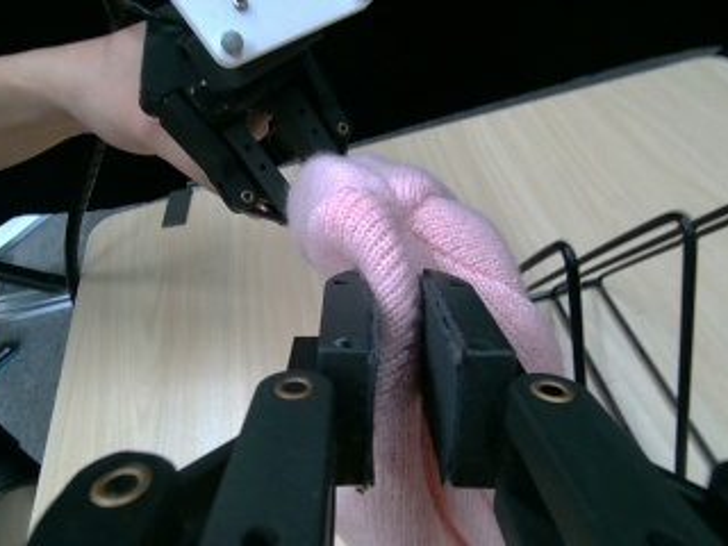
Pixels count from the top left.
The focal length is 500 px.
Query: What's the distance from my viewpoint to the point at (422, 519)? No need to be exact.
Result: 10 cm
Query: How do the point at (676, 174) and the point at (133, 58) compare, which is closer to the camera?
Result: The point at (133, 58)
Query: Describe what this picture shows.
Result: A black gripper pinches a pink knitted item above a light wooden table, with a second gripper and a person's arm behind it and a black wire rack to the right.
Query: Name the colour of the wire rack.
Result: Black.
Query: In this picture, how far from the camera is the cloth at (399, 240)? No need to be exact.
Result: 11 cm
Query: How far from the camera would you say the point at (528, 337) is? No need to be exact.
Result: 11 cm
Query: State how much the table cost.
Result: The photo can't tell its price.
